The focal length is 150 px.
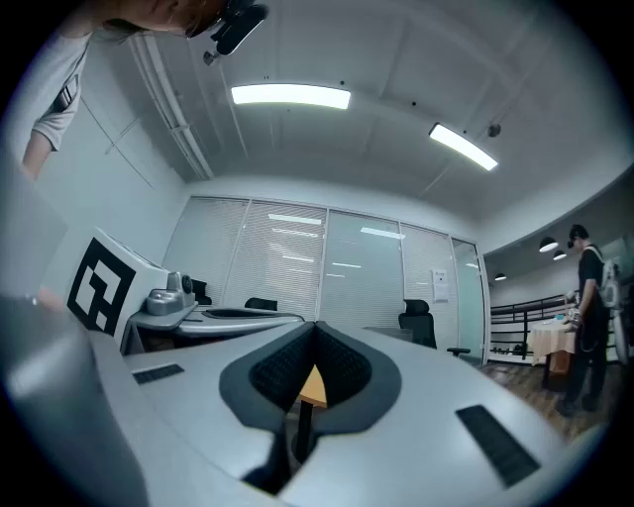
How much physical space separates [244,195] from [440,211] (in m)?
3.33

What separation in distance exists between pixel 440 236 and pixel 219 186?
11.935 ft

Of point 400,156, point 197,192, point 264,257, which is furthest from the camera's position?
point 400,156

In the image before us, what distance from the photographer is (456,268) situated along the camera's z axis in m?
1.91

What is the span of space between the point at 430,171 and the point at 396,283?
2.37 meters

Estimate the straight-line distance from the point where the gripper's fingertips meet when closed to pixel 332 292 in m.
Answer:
1.60

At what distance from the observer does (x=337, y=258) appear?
70.17 inches

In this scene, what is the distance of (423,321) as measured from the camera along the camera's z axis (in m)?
1.29

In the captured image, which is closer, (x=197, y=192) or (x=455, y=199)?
(x=197, y=192)

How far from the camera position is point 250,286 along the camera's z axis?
5.106 feet

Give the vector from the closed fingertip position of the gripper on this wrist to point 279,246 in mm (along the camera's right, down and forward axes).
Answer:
(-457, -104, 1650)

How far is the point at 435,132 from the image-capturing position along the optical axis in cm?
110.1

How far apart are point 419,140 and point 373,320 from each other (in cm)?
282.4

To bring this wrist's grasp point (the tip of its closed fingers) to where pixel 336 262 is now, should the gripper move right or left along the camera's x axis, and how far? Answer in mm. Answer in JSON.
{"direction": "right", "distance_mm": 216}

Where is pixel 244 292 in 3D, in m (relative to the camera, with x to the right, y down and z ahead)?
(-0.824, 0.469, 1.527)

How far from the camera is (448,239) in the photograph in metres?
2.10

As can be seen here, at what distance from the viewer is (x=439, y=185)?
246.3 centimetres

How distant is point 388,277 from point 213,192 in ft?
9.04

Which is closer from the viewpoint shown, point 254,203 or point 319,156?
point 254,203

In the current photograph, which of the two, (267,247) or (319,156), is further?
(319,156)

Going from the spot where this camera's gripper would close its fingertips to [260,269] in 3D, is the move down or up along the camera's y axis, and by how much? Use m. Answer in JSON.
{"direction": "down", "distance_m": 0.170}

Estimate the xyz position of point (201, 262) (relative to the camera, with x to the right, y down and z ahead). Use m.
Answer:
(-1.436, 0.155, 1.562)

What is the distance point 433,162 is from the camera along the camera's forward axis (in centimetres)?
213.5

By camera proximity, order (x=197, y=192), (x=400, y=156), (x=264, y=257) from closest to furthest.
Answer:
1. (x=264, y=257)
2. (x=197, y=192)
3. (x=400, y=156)

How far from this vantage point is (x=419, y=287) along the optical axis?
5.732ft

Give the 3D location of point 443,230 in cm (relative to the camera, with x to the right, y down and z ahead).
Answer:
(215.4, -34.7, 214.3)

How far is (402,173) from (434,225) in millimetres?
1152
